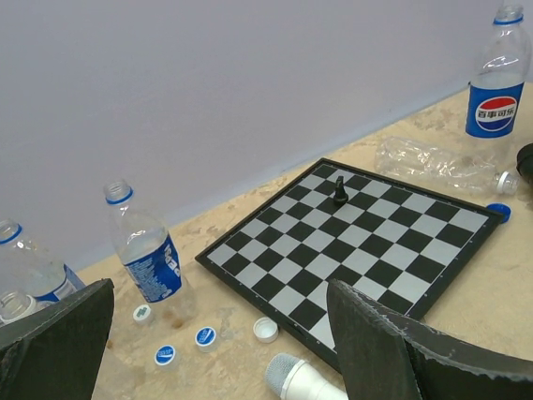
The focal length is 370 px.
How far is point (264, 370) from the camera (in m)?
0.434
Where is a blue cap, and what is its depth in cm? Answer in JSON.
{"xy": [500, 208], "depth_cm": 49.7}
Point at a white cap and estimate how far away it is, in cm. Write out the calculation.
Position in the image: (265, 328)
Edges: (265, 317), (265, 342)
Size in the image = 342 - 317 = 25 px
Actual size ≈ 3.3 cm
Depth = focal length · actual size / size in the image = 370 · 3.3 / 25 = 48.8 cm
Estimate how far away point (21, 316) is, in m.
0.341
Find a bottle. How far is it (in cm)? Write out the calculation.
Position in the image: (44, 276)
Edges: (17, 280), (45, 249)
Size in the image = √((45 - 17)² + (280 - 249)²) = 42 px
Actual size ≈ 4.7 cm
Depth = focal length · actual size / size in the image = 370 · 4.7 / 42 = 41.4 cm
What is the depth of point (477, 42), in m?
0.768
